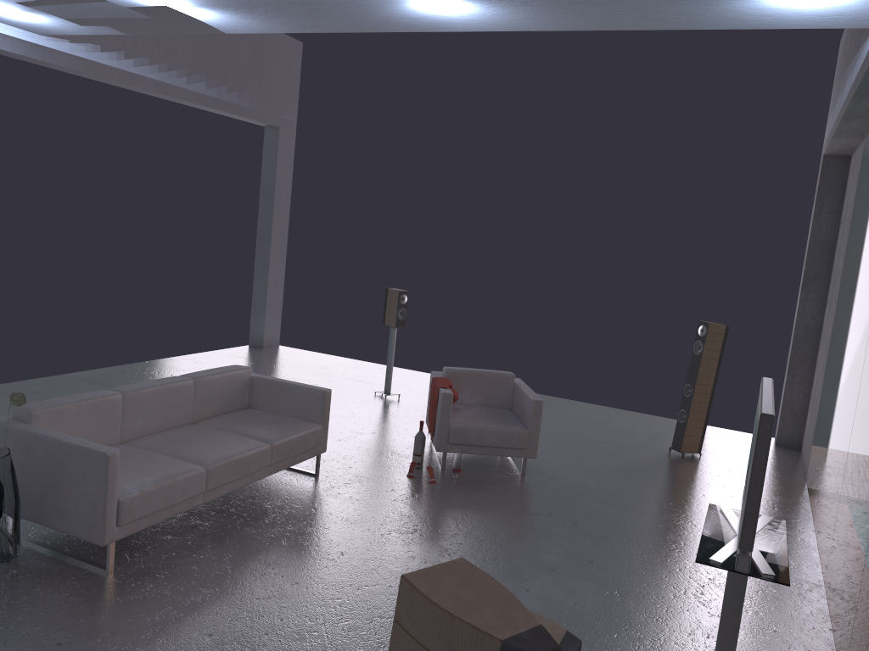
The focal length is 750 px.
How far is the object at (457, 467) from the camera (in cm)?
660.6
